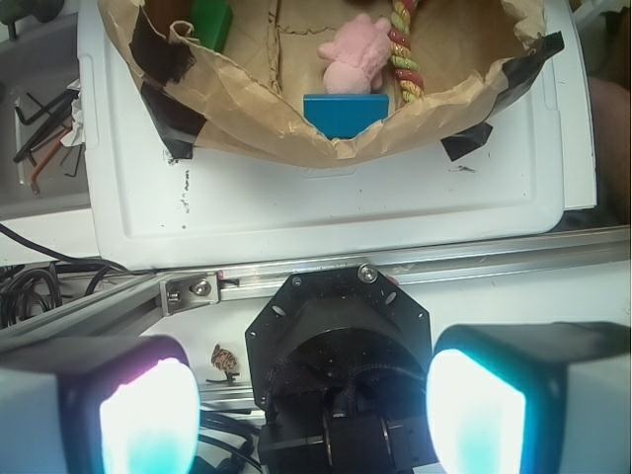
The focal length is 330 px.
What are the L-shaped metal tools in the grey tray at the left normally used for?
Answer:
They are normally used for turning screws or bolts with hex sockets.
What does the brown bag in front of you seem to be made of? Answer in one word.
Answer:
Paper
Could you estimate how far the white tray near 325,202 is from the camera, in cm? Format: JSON
Answer:
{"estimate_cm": 29.0}
What distance is point 380,184 from the camera at, in cm? Format: JSON
Answer:
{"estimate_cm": 28.6}
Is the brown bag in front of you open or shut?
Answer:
It is open.
Are the camera and the green block near 210,21 more than 12 centimeters apart? Format: JSON
Answer:
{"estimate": true}
Estimate the distance between the camera and point 277,187. Give it in cm. Format: JSON
Answer:
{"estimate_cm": 29.1}
